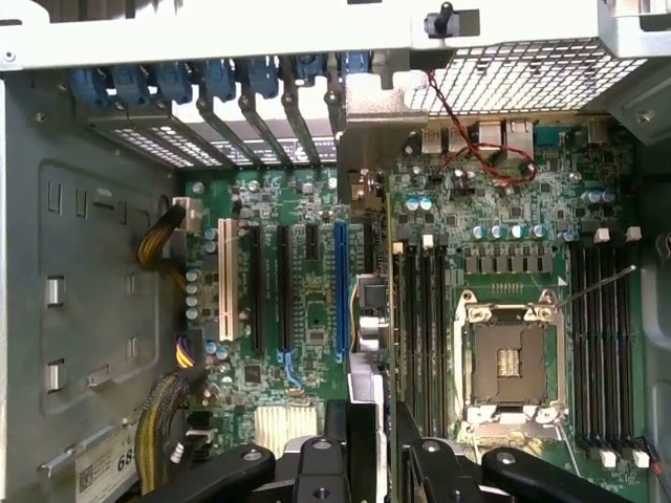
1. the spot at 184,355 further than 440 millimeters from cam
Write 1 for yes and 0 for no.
0
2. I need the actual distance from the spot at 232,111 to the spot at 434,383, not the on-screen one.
Best guess: 219 millimeters.
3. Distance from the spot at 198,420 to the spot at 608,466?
roughly 280 millimeters
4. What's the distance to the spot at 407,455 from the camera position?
Around 109 millimeters.
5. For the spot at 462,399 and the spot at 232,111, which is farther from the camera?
I'd go with the spot at 462,399.
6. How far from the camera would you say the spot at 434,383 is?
290 millimeters, roughly.
